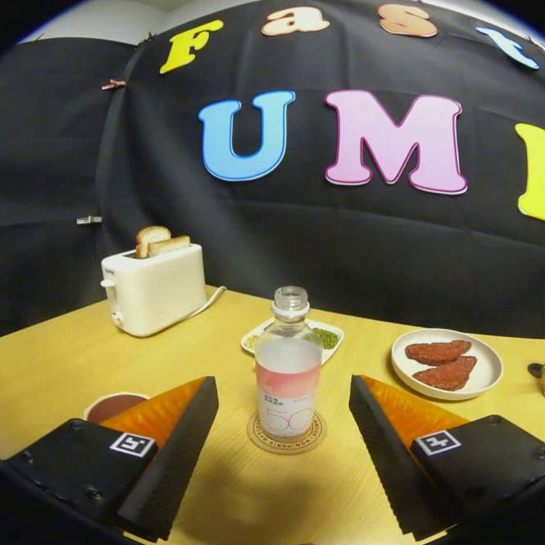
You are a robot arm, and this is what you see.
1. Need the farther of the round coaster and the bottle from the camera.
The round coaster
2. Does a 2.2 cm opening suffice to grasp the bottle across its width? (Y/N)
N
